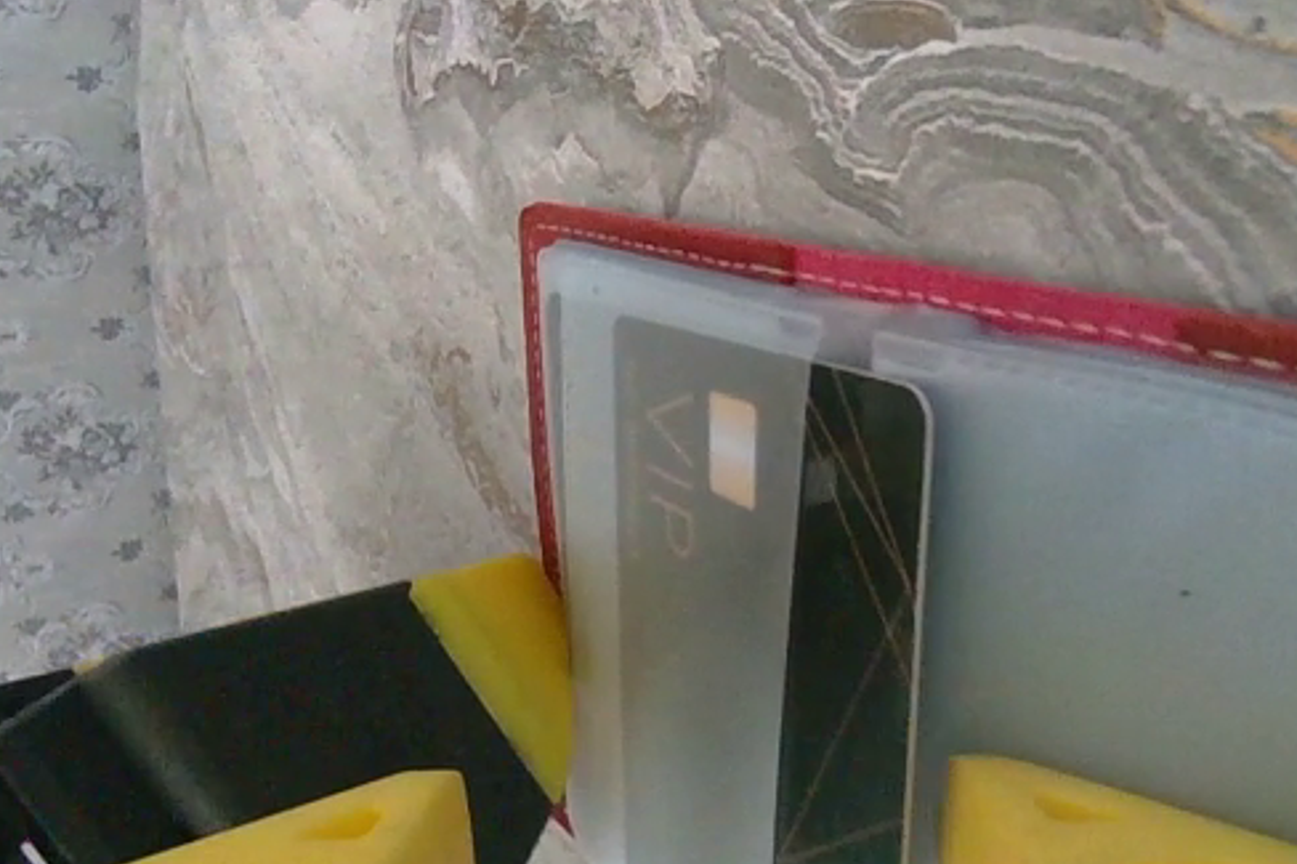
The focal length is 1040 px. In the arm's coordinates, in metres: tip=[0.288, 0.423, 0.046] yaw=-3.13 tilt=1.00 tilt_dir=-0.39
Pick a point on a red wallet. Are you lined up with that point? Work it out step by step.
Red wallet: at (1253, 554)
Spot straight below the gripper: (877, 753)
Offset right in the picture ≈ 0.035 m
Offset up in the picture ≈ 0.027 m
Picture right, in the arm's axes = (cos(yaw), sin(yaw)) = (cos(-3.13), sin(-3.13)) = (-1.000, -0.012)
Picture up, in the arm's axes = (-sin(yaw), cos(yaw)) = (0.012, -1.000)
Move = offset right · picture right + offset up · picture up = 0.035 · (-1.000, -0.012) + 0.027 · (0.012, -1.000) = (-0.035, -0.027) m
Goal = tip + move = (0.288, 0.423) + (-0.035, -0.027) = (0.253, 0.396) m
Distance to move = √((-0.035)² + (-0.027)²) = 0.044 m
Lined up (within 0.02 m)? 0.044 ≥ 0.02, so no
